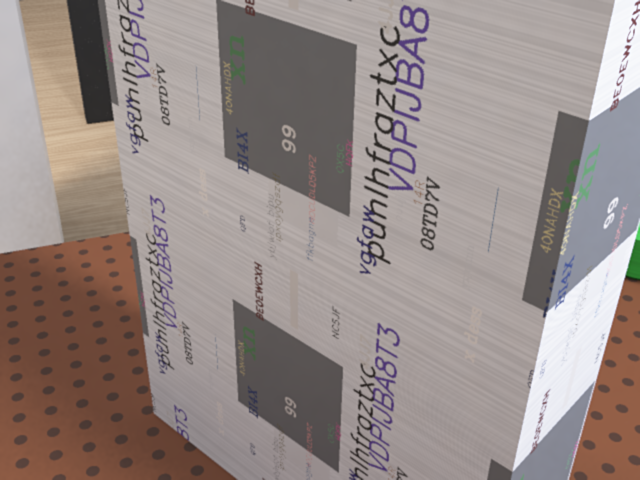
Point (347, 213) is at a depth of 24.9 centimetres.
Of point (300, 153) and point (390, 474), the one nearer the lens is point (300, 153).
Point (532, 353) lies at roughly 22.2 centimetres from the camera.
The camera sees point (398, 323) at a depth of 25.4 centimetres.
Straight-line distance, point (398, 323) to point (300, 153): 6.1 centimetres.
